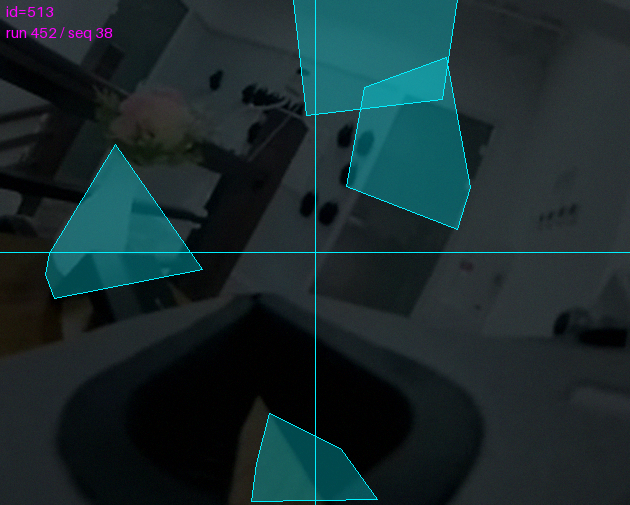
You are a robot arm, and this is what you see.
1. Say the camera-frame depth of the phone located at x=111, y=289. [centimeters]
About 40 cm.
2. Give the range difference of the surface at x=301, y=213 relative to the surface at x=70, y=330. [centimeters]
About 324 cm further away.
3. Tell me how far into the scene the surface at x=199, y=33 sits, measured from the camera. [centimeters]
About 375 cm.
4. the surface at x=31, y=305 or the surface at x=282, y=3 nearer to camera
That would be the surface at x=31, y=305.
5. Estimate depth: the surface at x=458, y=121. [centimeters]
It's 337 cm away.
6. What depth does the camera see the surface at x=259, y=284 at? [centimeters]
The camera is 374 cm from the surface at x=259, y=284.
